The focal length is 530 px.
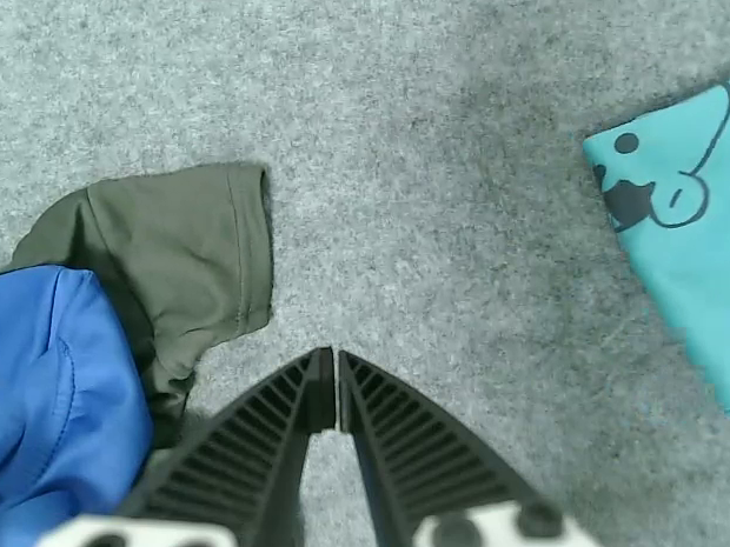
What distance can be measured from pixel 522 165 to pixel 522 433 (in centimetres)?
13.4

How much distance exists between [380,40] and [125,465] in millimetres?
227

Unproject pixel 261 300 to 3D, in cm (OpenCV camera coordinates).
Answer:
(-5.2, 1.4, 26.8)

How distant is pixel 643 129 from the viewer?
23.9cm

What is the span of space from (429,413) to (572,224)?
18.5cm

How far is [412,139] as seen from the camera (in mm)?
257

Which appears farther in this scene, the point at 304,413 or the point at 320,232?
the point at 320,232

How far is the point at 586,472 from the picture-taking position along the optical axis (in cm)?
27.5

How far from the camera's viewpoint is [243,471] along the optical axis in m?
0.090

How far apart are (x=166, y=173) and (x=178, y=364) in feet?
0.317

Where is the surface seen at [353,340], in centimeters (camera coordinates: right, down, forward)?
(-0.6, 3.4, 26.9)

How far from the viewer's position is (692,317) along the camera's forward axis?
0.815ft

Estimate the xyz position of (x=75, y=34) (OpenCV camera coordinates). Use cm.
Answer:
(-15.0, -12.4, 27.4)

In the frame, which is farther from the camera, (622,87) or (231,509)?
(622,87)

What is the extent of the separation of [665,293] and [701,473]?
0.100m

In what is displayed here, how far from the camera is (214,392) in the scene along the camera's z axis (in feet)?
0.912

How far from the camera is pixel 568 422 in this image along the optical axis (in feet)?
0.889

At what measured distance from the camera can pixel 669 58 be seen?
0.809ft

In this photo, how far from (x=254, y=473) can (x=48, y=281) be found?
21.0cm

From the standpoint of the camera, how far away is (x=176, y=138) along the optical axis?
271 millimetres

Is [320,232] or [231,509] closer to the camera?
[231,509]
